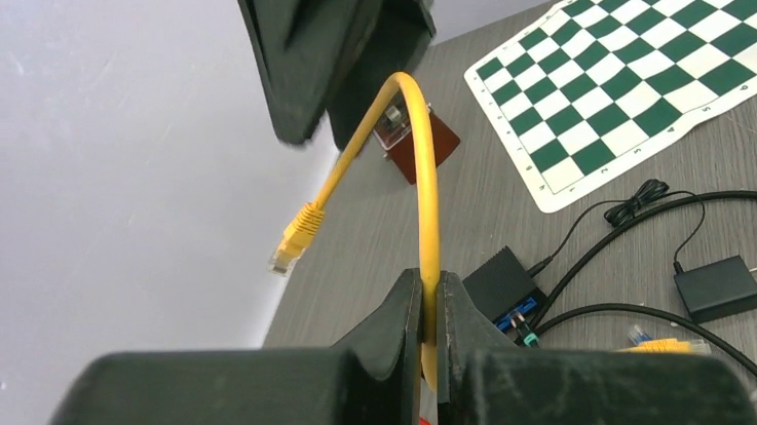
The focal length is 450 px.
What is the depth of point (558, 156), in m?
0.507
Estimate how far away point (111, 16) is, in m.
0.532
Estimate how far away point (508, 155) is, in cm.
55.3
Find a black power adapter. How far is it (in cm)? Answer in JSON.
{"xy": [718, 287], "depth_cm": 32.7}
